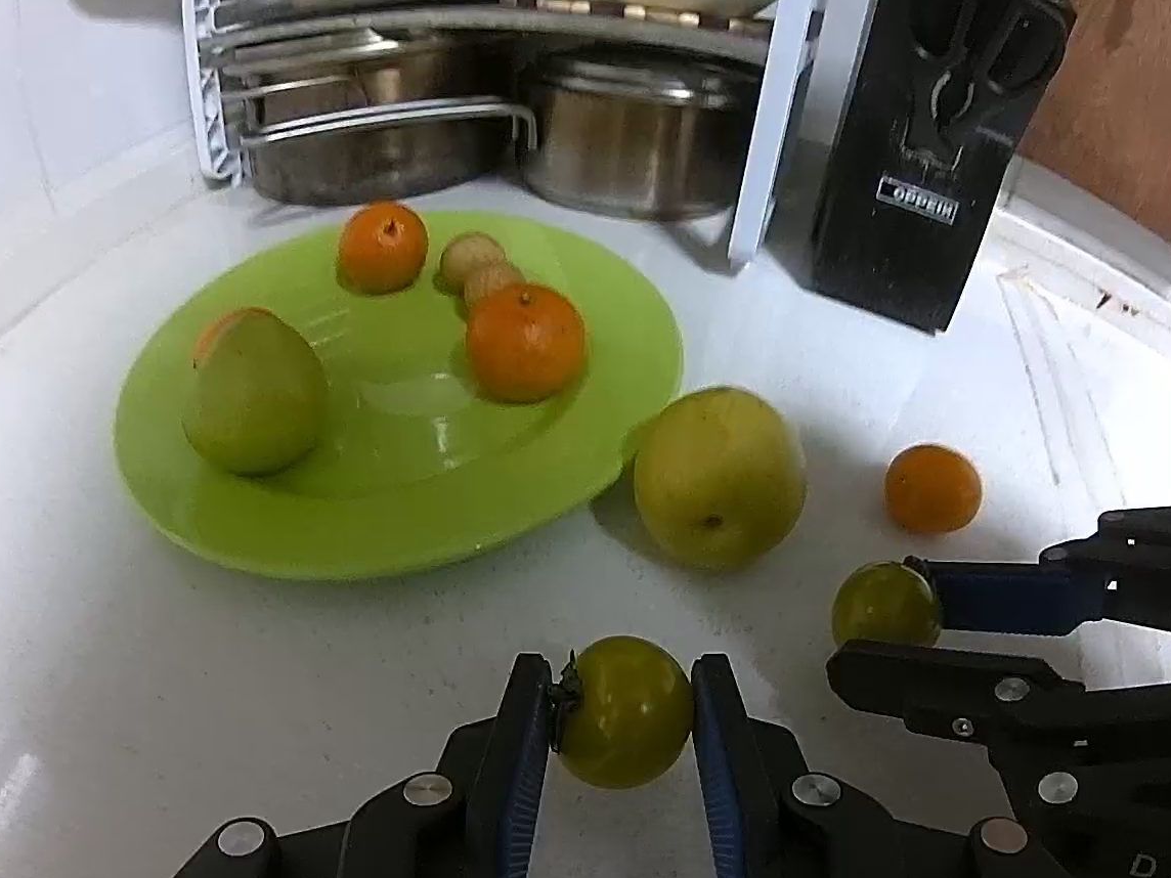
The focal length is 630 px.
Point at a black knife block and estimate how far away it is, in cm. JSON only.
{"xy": [897, 230], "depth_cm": 27.6}
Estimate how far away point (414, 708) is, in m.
0.149
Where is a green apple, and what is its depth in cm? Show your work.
Location: (721, 462)
Edges: (679, 399), (758, 556)
Size in the image = √((758 − 679)² + (556 − 399)²) = 176 px
Actual size ≈ 4.8 cm
Depth = focal length × actual size / size in the image = 630 × 4.8 / 176 = 17.2 cm
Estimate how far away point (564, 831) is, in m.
0.133
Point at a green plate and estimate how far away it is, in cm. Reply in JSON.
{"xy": [420, 476], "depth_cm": 19.2}
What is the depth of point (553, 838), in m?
0.132
